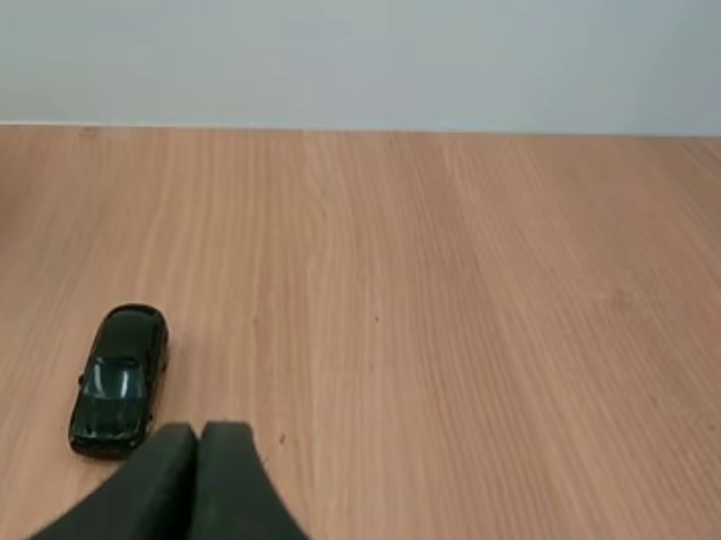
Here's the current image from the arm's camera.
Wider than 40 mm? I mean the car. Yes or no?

No.

